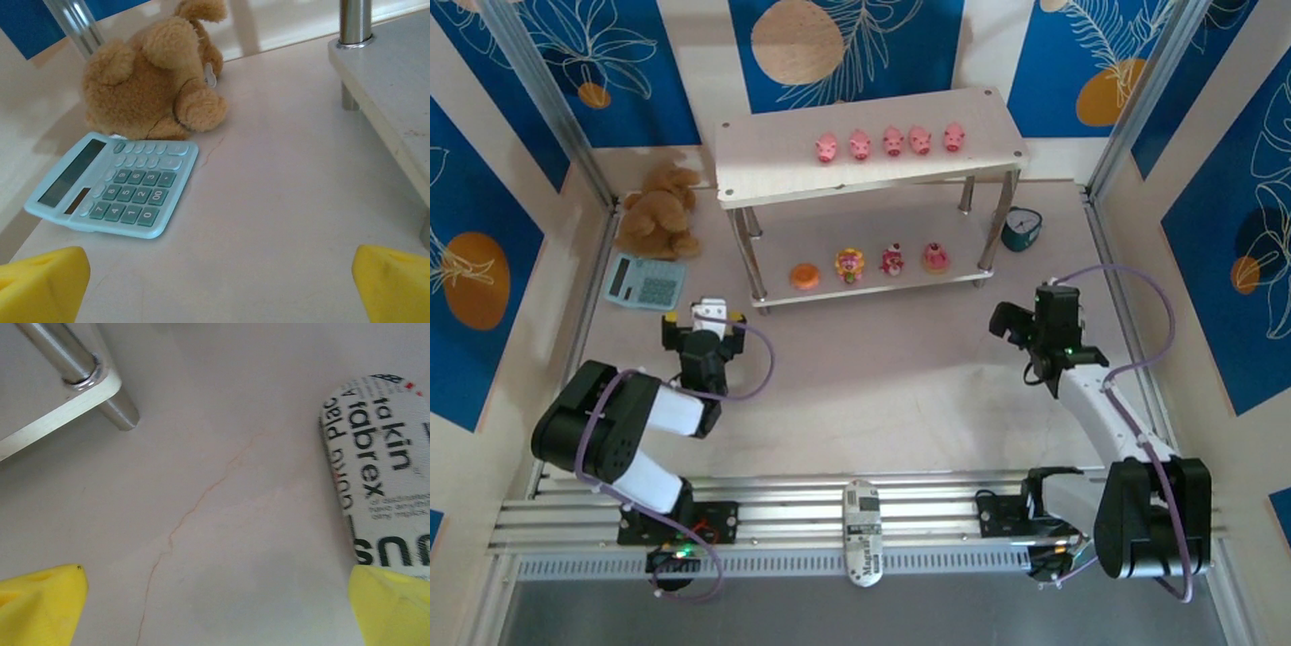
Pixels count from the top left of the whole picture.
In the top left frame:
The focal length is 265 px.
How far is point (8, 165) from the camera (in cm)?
33.5
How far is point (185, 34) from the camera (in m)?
0.255
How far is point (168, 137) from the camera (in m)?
0.313
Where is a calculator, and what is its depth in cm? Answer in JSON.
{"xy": [118, 185], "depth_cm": 26.2}
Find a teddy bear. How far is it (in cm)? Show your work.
Pixel: (158, 77)
Edges: (154, 23), (155, 139)
Span in pixels = sqrt((155 - 154)^2 + (139 - 23)^2) = 116 px
Physical span: about 12.4 cm
Depth = focal length * physical span / span in pixels = 265 * 12.4 / 116 = 28.3 cm
